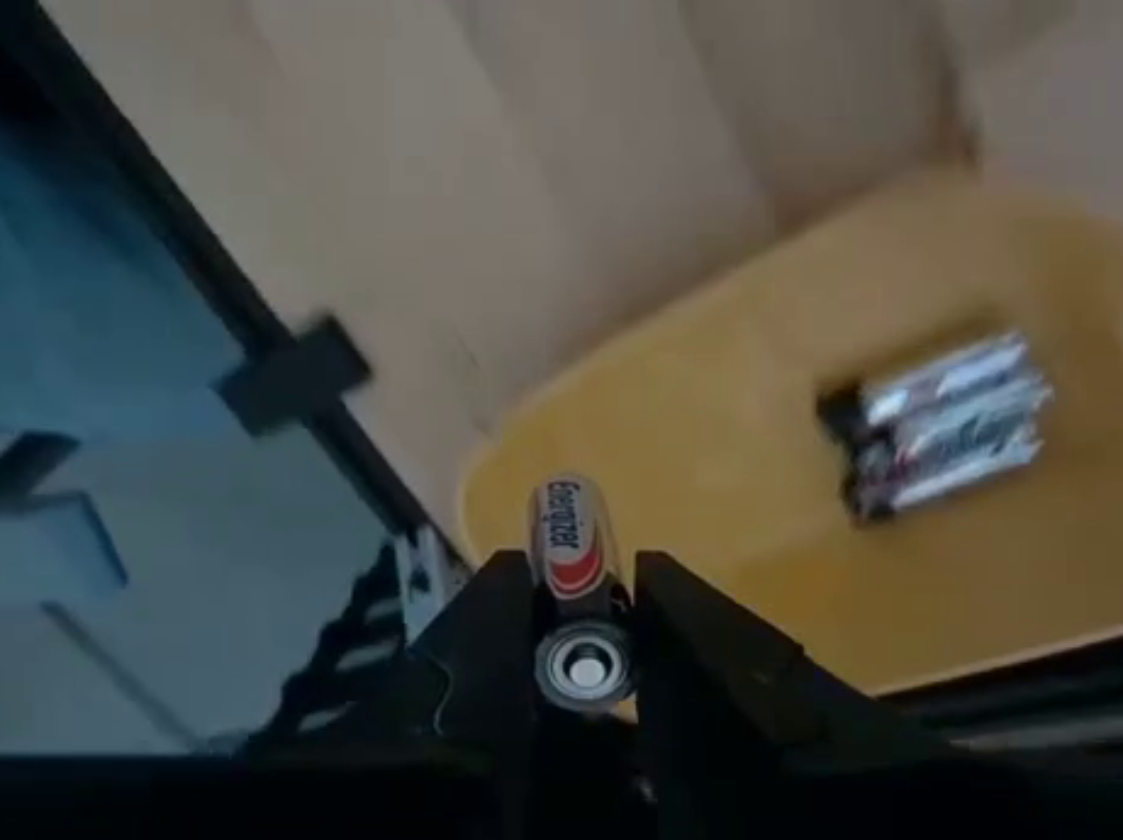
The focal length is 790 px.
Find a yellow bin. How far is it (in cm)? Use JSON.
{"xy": [1068, 556], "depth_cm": 18.3}
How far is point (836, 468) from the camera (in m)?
0.229
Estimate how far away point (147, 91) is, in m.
0.232
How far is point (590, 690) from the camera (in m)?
0.091
